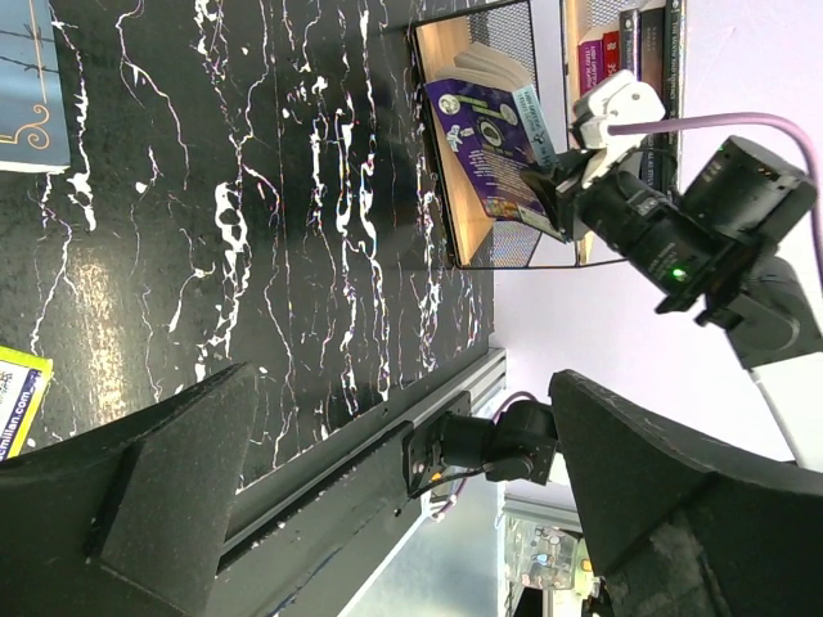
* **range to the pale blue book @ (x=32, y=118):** 19.1 centimeters
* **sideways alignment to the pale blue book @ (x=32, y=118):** 14.5 centimeters left
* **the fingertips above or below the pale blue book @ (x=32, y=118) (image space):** below
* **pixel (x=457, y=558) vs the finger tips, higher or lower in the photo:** lower
